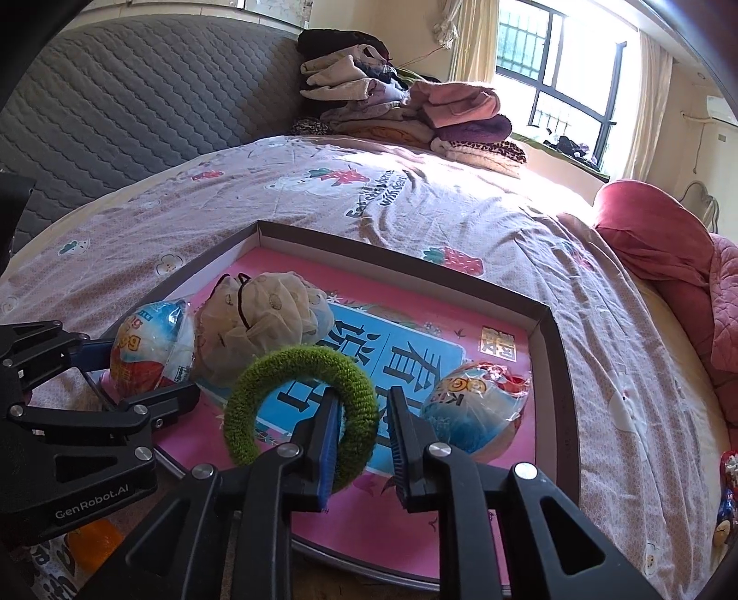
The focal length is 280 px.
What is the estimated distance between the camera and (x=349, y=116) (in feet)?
3.104

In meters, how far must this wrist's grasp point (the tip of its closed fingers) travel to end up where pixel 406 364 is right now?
0.067

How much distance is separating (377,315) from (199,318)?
0.131 metres

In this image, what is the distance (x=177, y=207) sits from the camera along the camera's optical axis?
339 millimetres

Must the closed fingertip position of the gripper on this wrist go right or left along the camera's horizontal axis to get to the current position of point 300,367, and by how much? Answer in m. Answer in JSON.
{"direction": "left", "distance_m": 0.031}

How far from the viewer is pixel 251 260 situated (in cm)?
25.9

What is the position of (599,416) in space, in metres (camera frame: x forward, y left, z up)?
(0.167, -0.195, -0.078)

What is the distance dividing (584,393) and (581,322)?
0.112 meters

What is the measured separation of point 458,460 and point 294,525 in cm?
8.9

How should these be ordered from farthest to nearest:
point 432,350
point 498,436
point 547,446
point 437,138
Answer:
point 437,138, point 432,350, point 547,446, point 498,436

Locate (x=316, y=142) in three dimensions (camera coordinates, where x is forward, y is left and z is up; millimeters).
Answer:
(690, 143, 518)

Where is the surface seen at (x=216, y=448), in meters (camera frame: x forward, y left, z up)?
(0.128, 0.082, -0.068)

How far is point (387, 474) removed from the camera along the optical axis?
0.132 m

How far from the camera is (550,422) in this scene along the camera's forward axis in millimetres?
150

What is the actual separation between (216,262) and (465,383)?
230mm

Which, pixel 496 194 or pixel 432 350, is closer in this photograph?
pixel 432 350

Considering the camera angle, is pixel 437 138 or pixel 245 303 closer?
pixel 245 303

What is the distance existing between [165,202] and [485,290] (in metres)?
0.485

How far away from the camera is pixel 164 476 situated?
106mm

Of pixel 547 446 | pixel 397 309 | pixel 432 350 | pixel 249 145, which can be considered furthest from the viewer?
pixel 249 145

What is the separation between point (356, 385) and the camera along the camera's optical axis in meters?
0.114

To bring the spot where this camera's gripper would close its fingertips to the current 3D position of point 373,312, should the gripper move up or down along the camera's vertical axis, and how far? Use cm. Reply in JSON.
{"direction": "up", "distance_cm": 4.4}

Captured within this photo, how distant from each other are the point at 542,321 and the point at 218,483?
256 millimetres

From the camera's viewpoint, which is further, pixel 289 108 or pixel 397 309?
pixel 289 108

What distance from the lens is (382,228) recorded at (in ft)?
1.105

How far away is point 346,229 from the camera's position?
326 mm

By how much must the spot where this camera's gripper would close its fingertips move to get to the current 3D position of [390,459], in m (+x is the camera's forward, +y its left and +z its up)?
(0.009, -0.012, -0.036)
